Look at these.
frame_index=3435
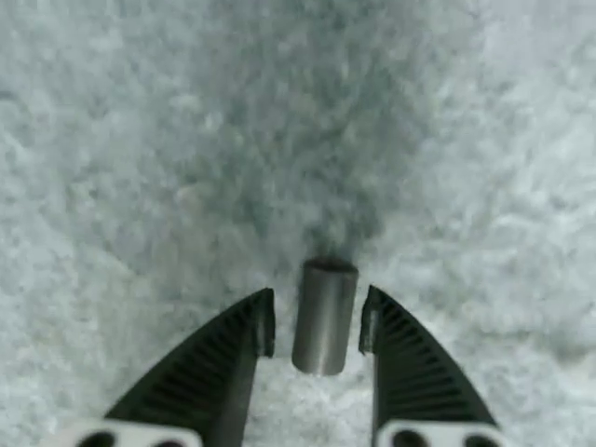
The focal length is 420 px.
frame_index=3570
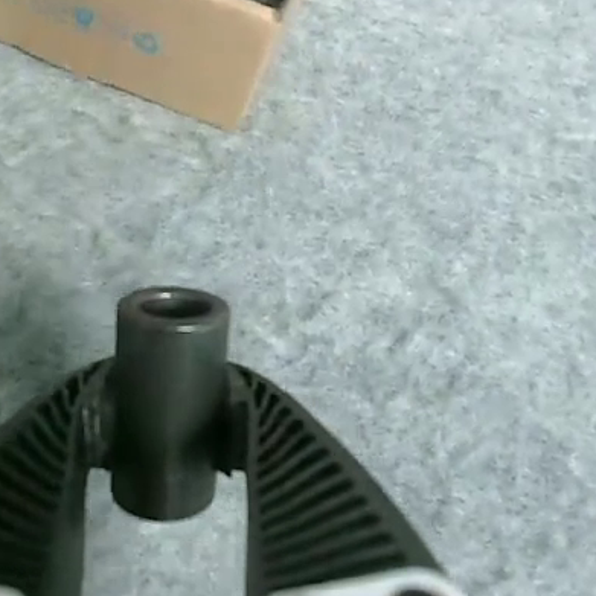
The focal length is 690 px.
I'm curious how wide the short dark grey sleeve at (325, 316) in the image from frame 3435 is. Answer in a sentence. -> That'd be about 1.7 cm.
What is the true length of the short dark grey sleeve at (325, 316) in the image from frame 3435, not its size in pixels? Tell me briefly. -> Looks like 3.6 cm.
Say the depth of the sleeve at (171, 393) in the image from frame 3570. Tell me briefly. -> 10.8 cm.
